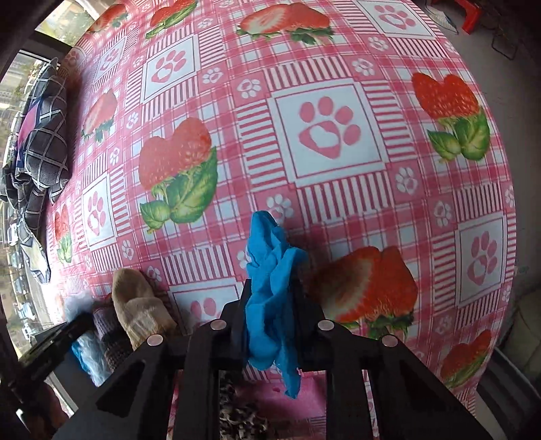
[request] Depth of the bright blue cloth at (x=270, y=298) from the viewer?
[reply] 3.2 inches
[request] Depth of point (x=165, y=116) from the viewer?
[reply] 5.5 inches
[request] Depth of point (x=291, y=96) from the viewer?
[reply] 4.8 inches
